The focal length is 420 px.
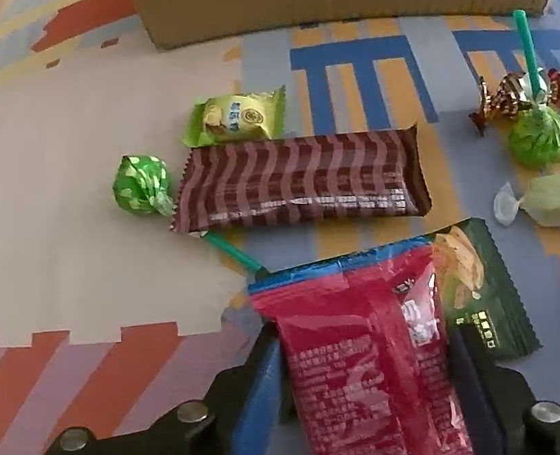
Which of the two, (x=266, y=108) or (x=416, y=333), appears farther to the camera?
(x=266, y=108)

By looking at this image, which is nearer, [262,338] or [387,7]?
[262,338]

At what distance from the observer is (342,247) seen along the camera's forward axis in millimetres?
150

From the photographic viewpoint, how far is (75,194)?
190 millimetres

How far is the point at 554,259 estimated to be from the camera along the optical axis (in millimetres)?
130

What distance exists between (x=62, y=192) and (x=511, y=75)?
21.8 centimetres

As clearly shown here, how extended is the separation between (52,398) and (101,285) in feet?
0.18

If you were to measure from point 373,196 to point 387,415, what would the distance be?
0.07 m

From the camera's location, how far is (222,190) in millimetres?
158

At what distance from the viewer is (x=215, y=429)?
0.08m

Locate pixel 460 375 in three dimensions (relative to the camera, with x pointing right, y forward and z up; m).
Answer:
(0.046, 0.097, -0.039)

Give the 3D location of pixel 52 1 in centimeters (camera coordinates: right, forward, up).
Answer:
(-22.7, 31.2, 20.6)

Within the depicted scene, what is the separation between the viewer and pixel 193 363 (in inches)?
5.62

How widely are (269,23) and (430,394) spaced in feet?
0.63

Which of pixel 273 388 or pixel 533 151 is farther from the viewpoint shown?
pixel 533 151

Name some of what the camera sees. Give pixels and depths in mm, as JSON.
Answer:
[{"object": "green packet", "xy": [483, 290], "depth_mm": 125}, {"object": "red snack packet", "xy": [375, 378], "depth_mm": 107}, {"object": "patterned table", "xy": [33, 171], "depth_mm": 205}]

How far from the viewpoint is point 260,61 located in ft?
0.67

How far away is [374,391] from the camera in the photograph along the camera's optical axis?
0.11m
